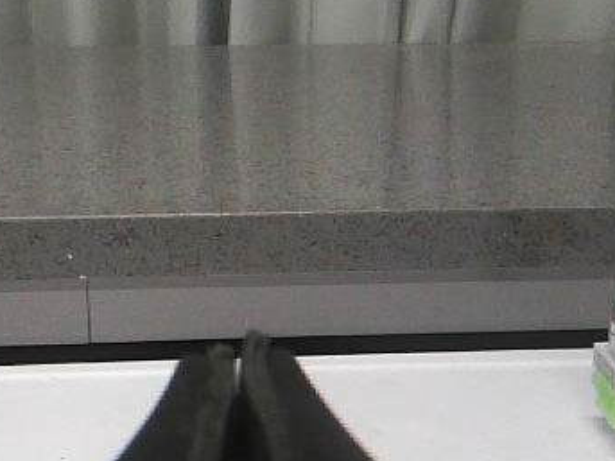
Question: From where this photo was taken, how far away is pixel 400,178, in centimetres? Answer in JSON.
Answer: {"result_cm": 57.8}

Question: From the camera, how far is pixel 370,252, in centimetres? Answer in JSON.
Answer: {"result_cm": 52.6}

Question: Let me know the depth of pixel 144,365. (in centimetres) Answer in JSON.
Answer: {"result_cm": 53.6}

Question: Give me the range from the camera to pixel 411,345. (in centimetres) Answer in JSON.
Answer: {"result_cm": 57.8}

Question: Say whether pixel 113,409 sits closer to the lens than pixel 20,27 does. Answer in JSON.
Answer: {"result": true}

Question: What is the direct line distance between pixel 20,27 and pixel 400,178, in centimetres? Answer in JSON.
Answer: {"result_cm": 71.9}

